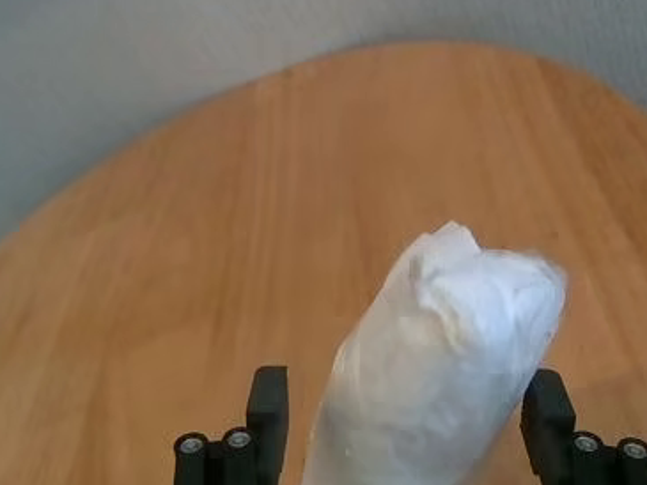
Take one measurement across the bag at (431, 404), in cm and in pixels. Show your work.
Actual span ≈ 3.6 cm
Endpoints: (338, 353), (493, 439)
Apparent span = √((493 - 338)² + (439 - 353)²) = 177 px
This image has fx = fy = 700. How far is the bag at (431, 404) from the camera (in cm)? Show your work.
Distance = focal length · actual span / apparent span = 700 · 3.6 / 177 = 14.2 cm
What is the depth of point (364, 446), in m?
0.142
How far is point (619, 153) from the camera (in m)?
0.298
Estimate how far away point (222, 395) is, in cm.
31.6
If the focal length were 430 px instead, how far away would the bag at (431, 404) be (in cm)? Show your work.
Distance = focal length · actual span / apparent span = 430 · 3.6 / 177 = 8.7 cm
